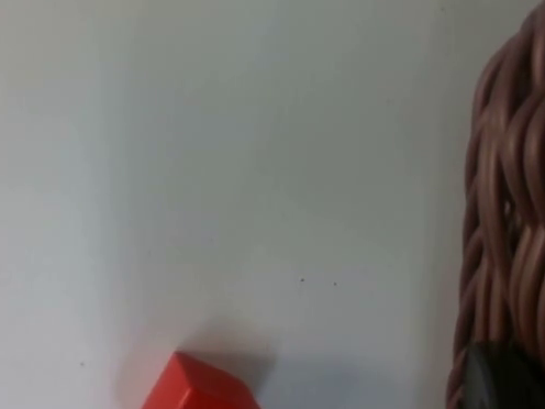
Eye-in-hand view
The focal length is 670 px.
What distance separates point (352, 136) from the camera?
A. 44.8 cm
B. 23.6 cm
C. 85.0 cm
B.
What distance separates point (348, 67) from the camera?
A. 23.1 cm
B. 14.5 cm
A.
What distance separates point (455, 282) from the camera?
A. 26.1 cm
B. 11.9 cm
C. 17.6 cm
A.
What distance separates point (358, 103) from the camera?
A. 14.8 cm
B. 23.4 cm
B.
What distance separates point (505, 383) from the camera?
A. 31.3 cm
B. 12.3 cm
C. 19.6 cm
B.
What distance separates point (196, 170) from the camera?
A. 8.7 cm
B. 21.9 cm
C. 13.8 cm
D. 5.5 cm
B.
